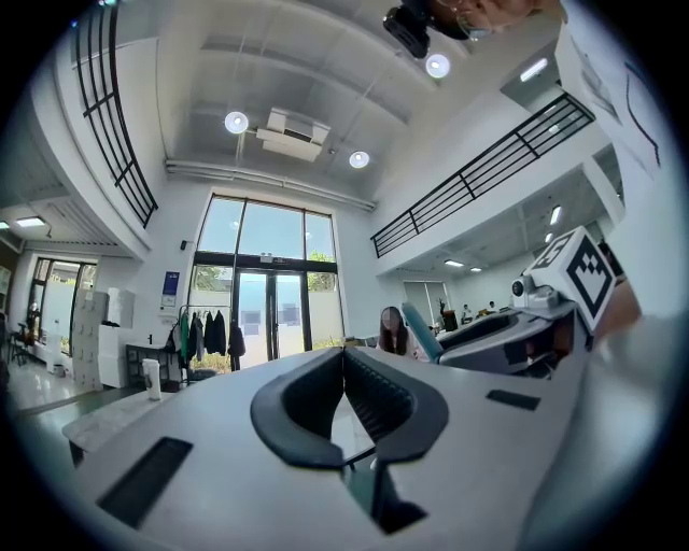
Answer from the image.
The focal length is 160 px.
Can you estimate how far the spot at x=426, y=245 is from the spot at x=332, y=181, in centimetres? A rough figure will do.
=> Roughly 344 centimetres.
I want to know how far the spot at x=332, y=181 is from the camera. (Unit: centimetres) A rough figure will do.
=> Roughly 472 centimetres.
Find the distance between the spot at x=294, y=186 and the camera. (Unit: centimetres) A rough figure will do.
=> Roughly 387 centimetres.
